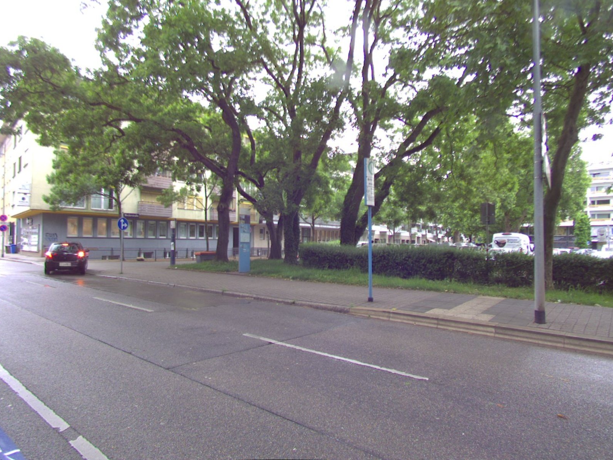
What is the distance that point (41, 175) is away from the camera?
98.0 ft

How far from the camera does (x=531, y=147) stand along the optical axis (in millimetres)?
22617

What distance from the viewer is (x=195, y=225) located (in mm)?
43714

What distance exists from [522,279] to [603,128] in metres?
9.10

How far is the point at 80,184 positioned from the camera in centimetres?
2334

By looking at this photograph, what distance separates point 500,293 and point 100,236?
34.5 meters

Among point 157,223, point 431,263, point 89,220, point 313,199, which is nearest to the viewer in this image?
point 431,263

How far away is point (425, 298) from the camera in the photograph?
9.78 m

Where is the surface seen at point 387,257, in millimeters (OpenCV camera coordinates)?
(3120, 1025, 14930)

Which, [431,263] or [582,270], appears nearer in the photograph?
[582,270]

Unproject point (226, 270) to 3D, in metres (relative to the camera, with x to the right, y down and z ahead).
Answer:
(-3.63, 1.78, 17.03)

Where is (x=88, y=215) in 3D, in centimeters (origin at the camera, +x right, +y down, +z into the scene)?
(-1931, -126, 3276)

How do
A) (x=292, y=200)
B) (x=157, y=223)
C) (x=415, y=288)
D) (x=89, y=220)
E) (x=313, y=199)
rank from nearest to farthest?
(x=415, y=288) < (x=292, y=200) < (x=313, y=199) < (x=89, y=220) < (x=157, y=223)

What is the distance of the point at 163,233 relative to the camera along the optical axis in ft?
132

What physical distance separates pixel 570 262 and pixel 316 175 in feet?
33.4

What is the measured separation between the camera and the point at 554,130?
70.7 ft

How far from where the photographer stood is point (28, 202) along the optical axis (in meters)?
29.2

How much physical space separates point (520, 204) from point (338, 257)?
4588cm

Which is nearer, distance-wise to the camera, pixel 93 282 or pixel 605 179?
pixel 93 282

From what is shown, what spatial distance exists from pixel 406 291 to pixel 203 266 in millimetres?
10957

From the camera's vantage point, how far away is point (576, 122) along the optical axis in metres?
11.2

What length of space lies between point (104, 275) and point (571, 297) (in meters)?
17.8

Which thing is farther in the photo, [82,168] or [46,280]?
[82,168]
